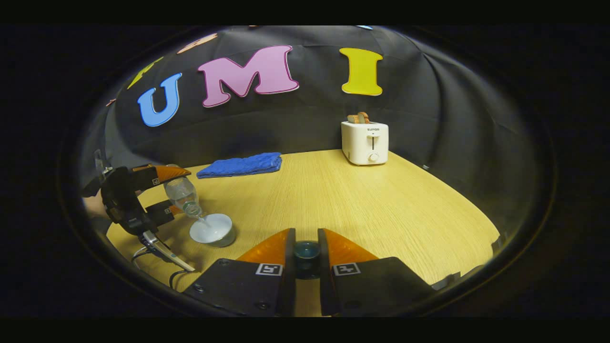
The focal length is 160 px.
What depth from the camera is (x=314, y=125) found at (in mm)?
629

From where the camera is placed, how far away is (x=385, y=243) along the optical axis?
204 mm

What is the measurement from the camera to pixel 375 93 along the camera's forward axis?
0.54m

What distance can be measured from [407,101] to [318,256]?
831mm

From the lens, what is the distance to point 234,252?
0.21 metres

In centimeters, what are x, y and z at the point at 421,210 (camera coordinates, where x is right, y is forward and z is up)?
(25.4, 25.7, -8.7)

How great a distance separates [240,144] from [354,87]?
57.3 centimetres

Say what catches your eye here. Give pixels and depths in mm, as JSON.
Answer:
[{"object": "counter", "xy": [362, 205], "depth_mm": 316}, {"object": "teacup lid", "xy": [306, 253], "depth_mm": 104}, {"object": "toaster", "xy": [364, 142], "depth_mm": 480}, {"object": "blue cloth", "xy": [240, 165], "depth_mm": 587}]

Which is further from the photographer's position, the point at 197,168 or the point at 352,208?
the point at 197,168

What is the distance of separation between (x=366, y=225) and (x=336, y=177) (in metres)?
0.23

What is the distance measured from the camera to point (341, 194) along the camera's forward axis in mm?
368

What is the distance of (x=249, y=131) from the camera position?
0.61 metres

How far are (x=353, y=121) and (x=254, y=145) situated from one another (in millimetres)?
439

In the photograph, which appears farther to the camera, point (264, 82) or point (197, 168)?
point (197, 168)

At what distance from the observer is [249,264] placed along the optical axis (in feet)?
0.23

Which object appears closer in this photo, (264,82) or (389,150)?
(264,82)

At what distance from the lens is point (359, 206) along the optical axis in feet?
1.03

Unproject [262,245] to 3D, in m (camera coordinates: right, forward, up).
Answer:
(-0.034, 0.104, -0.062)
